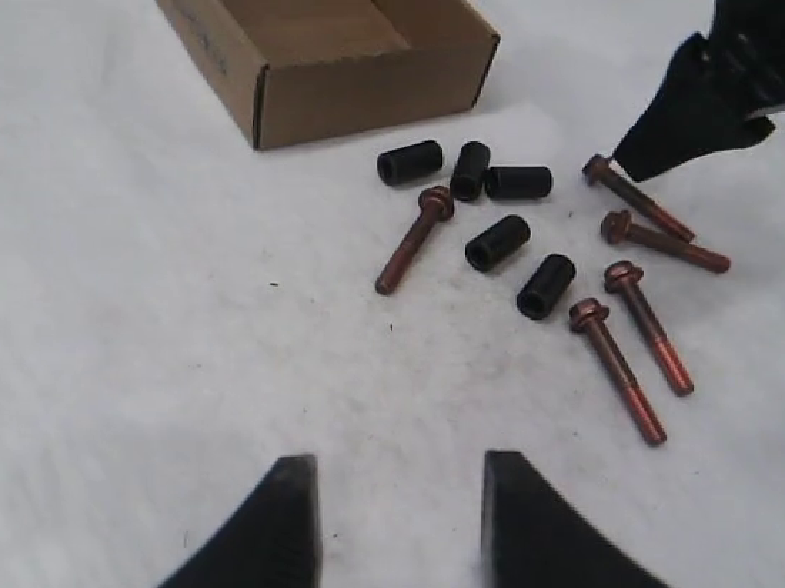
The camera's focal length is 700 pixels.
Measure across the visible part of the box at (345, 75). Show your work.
Actual size ~ 16.6 cm
Opposite edges: (201, 75), (487, 75)
Size in the image = 487 - 201 = 286 px
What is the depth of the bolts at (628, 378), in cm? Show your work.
Actual size ~ 7.2 cm
Opposite edges: (578, 302), (665, 434)
Size in the image = sqrt((665 - 578)**2 + (434 - 302)**2) = 158 px
Distance = focal length * actual size / size in the image = 700 * 7.2 / 158 = 31.9 cm
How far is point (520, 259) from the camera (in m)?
0.373
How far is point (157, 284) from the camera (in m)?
0.309
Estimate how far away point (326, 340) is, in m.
0.310
